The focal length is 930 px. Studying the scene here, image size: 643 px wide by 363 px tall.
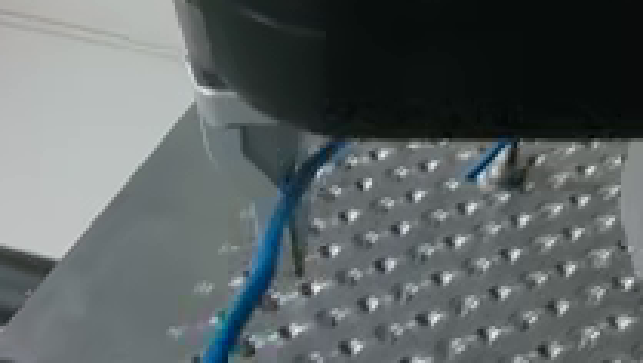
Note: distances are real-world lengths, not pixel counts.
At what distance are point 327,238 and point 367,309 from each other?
3.4cm

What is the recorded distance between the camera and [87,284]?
313mm

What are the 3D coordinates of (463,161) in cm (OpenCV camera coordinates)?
(5.6, -0.8, 36.9)

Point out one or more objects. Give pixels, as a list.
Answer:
- blue cable (238,324)

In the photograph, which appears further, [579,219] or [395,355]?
[579,219]

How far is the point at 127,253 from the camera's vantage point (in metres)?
0.33

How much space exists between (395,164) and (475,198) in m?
0.04

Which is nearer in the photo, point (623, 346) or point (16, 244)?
point (623, 346)

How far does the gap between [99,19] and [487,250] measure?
147.3 centimetres

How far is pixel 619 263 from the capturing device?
0.33 metres

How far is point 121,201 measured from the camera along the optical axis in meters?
0.35

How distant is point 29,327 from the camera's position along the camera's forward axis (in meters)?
0.30

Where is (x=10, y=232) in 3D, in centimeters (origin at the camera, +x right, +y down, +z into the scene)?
(-43.6, 7.2, 136.1)

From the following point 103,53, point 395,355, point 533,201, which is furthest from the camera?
point 103,53

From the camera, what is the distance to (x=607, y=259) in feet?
1.08

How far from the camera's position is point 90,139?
152.3 centimetres

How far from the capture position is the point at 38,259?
1.196 ft
